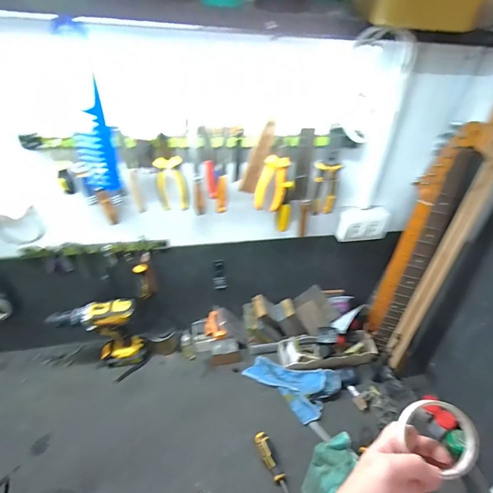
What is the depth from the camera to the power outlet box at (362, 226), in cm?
86.5
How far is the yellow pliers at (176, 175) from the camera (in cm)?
66.7
